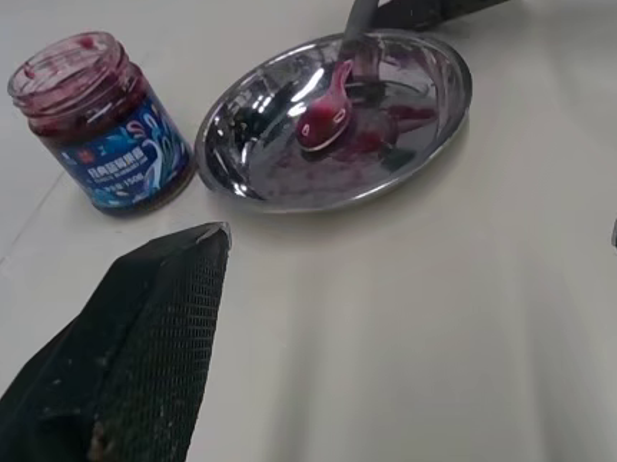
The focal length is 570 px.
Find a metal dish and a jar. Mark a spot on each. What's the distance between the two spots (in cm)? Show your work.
Metal dish: at (411, 86), depth: about 29.2 cm
Jar: at (89, 105), depth: about 24.7 cm
Gap across the image: about 14.5 cm
Depth gap = 29.2 - 24.7 = 4.5 cm
Total distance = sqrt(gap across the image^2 + depth gap^2) = sqrt(14.5^2 + 4.5^2) = 15.2 cm
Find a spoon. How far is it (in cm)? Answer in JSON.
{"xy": [325, 119], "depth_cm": 29.4}
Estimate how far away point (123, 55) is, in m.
0.26
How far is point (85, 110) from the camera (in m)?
0.25
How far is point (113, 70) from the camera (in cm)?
25.4
